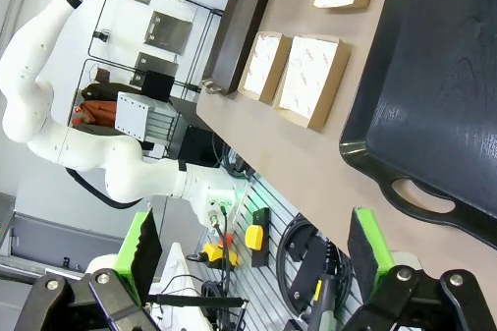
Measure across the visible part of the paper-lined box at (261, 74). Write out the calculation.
Physical size ≈ 14.7 cm
Edges: (254, 98), (276, 33)
Size in the image = sqrt((276 - 254)^2 + (98 - 33)^2) = 69 px
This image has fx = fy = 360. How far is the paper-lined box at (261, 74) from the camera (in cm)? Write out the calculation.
Depth = focal length * physical size / size in the image = 360 * 14.7 / 69 = 76.7 cm
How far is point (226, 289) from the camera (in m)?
0.932
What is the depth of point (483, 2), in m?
0.309
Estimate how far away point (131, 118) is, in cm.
207.6
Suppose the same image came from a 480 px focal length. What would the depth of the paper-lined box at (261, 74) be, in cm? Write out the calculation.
Depth = focal length * physical size / size in the image = 480 * 14.7 / 69 = 102.3 cm
